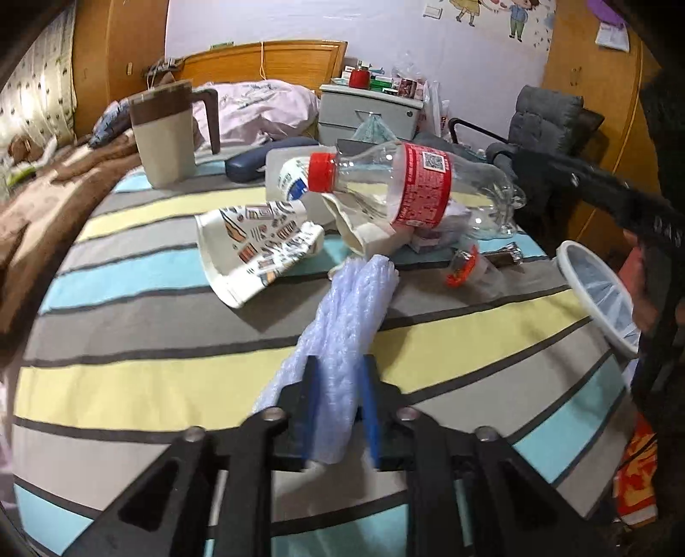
(1) How far from the striped table at (128, 377) is the crumpled printed paper cup at (252, 249), in cm?
Solution: Just about 12.3 cm.
(2) Less than 36 cm from the camera: is that where the crumpled printed paper cup at (252, 249) is? True or false?
Solution: True
(3) Which is the more distant of the spot at pixel (337, 199) and the white container at (290, 172)?
Solution: I'd go with the white container at (290, 172).
(4) Camera distance of the brown-and-cream mug at (164, 137), in cm?
Solution: The camera is 21.7 cm from the brown-and-cream mug at (164, 137).
(5) Note to self: check how much farther the spot at pixel (302, 231) is from the camera than the striped table at (128, 377). Report lengths in cm.
Solution: It's 7.2 cm farther away.
(6) What's the range from the camera to the spot at pixel (518, 405), in cm?
Solution: Roughly 13.5 cm.
